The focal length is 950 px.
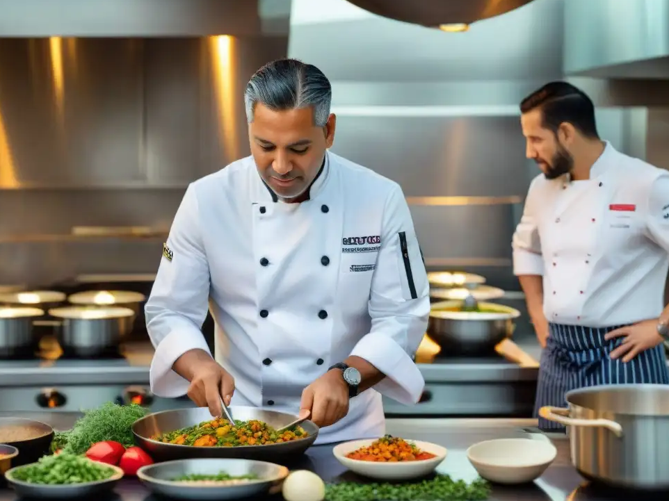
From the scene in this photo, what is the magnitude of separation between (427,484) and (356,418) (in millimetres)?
664

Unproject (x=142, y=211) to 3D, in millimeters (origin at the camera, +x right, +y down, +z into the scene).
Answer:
(-855, -173, 4249)

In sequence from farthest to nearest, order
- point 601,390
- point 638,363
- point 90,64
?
point 90,64
point 638,363
point 601,390

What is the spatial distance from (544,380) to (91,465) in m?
2.16

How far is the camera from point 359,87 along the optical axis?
4.45m

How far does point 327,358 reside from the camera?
2.45 meters

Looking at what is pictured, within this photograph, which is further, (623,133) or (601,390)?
(623,133)

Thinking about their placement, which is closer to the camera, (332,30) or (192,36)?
(192,36)

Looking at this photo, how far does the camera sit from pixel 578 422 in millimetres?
1819

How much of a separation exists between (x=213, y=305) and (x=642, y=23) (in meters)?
2.54

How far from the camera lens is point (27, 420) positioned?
83.4 inches

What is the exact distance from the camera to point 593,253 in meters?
3.38

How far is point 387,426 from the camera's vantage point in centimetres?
250

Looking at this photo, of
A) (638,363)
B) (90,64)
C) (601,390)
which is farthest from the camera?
(90,64)

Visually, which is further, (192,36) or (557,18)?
(557,18)

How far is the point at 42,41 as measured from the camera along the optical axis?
3987mm

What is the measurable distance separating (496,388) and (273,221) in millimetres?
1646

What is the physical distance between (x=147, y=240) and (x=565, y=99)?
1906 mm

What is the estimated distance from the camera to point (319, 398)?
2076mm

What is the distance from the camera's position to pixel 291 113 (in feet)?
6.87

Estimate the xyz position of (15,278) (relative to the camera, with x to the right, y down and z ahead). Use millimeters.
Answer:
(-1399, 122, 4193)

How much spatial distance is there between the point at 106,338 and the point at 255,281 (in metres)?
1.52

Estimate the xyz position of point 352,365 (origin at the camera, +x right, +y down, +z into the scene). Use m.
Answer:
(0.04, 0.27, 2.25)
